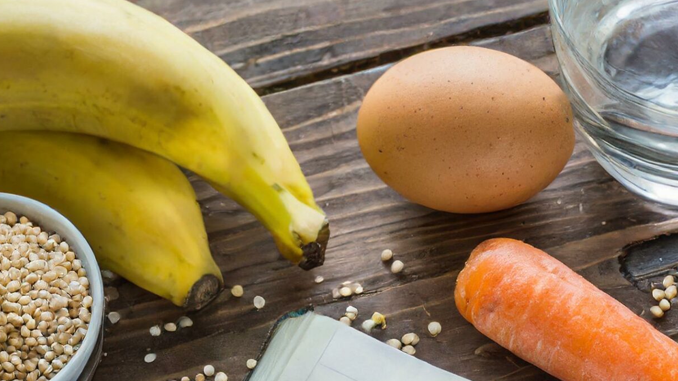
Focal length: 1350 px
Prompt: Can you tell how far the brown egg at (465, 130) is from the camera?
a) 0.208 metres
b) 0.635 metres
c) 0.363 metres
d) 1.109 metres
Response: c

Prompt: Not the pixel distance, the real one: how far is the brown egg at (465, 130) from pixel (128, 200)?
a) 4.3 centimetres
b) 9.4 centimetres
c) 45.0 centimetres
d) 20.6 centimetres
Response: b

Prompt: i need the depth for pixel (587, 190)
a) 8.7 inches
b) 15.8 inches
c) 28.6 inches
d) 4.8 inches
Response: b

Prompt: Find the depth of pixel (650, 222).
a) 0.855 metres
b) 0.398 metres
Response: b

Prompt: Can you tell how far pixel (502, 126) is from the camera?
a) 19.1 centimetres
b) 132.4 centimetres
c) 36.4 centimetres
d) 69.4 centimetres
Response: c

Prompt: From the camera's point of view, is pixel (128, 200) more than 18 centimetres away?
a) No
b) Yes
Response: b

